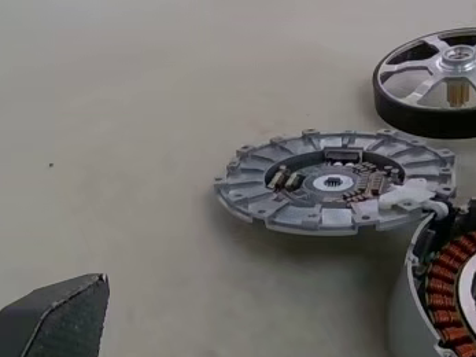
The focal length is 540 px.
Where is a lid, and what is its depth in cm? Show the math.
Location: (320, 184)
Opposite edges: (216, 182), (454, 182)
Apparent size = 454 - 216 = 238 px
Physical size ~ 8.6 cm
Depth = focal length * physical size / apparent size = 540 * 8.6 / 238 = 19.5 cm
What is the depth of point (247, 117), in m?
0.27
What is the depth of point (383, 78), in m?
0.27
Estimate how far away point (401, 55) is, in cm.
27.2
